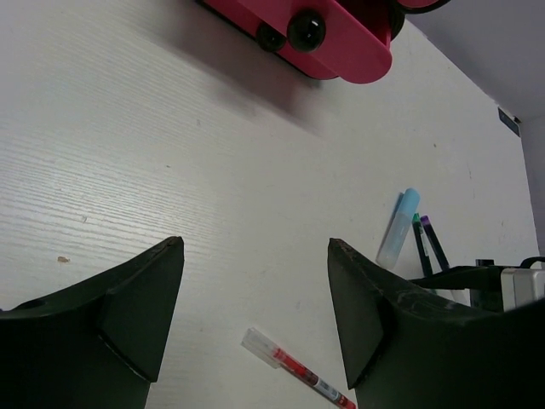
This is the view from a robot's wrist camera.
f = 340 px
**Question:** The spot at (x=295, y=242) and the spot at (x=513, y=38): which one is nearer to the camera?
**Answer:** Going with the spot at (x=295, y=242).

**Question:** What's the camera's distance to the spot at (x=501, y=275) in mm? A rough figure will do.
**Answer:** The camera is 291 mm from the spot at (x=501, y=275).

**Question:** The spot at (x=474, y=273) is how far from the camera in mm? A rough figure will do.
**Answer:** Somewhere near 321 mm.

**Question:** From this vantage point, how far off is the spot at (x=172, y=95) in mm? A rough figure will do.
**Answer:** It's roughly 288 mm from the lens.

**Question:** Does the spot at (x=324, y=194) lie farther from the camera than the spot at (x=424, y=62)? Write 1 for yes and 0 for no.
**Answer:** 0

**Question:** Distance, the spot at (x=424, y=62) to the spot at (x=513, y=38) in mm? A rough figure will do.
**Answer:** Approximately 198 mm.

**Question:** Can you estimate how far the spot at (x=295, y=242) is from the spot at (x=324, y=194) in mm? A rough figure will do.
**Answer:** Looks like 70 mm.

